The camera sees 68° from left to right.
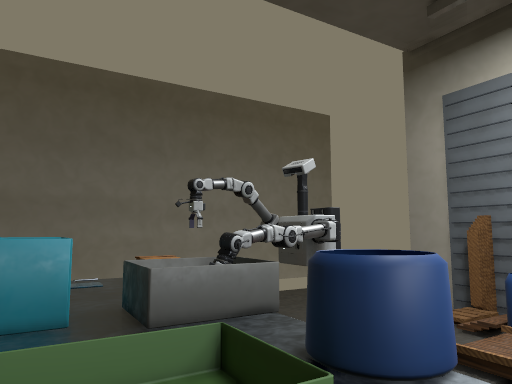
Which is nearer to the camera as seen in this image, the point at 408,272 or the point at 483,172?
the point at 408,272

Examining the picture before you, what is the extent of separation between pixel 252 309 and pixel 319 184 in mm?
8806

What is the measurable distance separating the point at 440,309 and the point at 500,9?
19.389ft

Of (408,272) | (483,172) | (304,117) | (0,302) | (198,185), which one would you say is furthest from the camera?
(304,117)

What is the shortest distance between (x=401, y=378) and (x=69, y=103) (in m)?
7.601

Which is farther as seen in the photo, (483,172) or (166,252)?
(166,252)

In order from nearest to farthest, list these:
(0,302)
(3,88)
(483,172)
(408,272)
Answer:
(408,272)
(0,302)
(483,172)
(3,88)

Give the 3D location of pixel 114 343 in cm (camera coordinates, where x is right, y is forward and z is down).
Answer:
(-25.8, 68.6, 27.6)

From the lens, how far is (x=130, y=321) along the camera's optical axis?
48.32 inches

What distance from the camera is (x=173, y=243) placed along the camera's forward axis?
7792 mm

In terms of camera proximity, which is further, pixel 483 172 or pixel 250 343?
pixel 483 172

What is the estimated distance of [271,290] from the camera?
1.356m

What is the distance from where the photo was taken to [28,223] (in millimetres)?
6521

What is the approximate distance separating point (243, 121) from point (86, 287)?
7.313m

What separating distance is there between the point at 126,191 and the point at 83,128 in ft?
4.641

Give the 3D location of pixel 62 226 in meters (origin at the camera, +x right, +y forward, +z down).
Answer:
(-3.482, 6.783, 0.621)

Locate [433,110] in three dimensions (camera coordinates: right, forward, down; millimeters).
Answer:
(2783, 5910, -1278)

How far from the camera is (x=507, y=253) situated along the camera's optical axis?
15.942 ft

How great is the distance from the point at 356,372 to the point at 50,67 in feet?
25.569

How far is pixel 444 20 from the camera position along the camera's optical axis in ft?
17.772

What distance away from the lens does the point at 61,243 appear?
3.784 ft

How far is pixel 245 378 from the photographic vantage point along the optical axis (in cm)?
70.0

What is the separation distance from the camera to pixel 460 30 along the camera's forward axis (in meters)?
5.595
